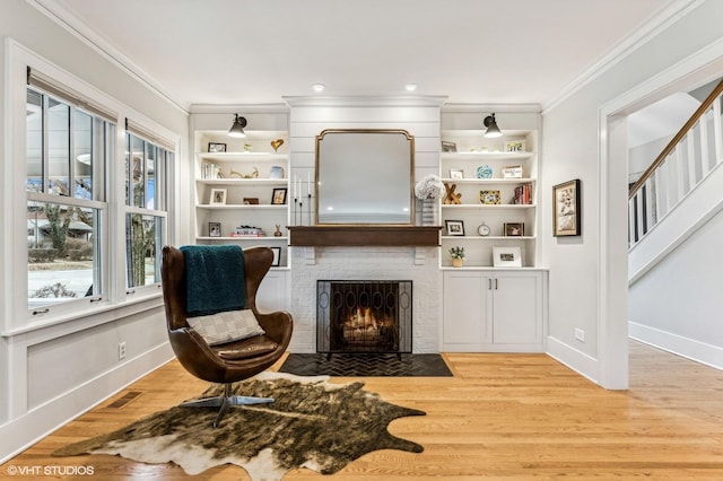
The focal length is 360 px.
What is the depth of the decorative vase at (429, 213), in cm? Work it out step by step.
Edge pixels: (429, 198), (429, 225)
Actual size ≈ 29.0 cm
Size in pixels = 225 − 198 = 27 px
Depth = focal length × actual size / size in pixels = 360 × 29.0 / 27 = 386.7 cm
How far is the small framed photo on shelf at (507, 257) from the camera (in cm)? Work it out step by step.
Edge pixels: (492, 257), (521, 257)
Actual size ≈ 33.7 cm
Size in pixels = 521 − 492 = 29 px
Depth = focal length × actual size / size in pixels = 360 × 33.7 / 29 = 418.3 cm
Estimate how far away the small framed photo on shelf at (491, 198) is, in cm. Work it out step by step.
Edge pixels: (479, 197), (501, 197)
Actual size ≈ 25.3 cm
Size in pixels = 501 − 479 = 22 px
Depth = focal length × actual size / size in pixels = 360 × 25.3 / 22 = 414.0 cm
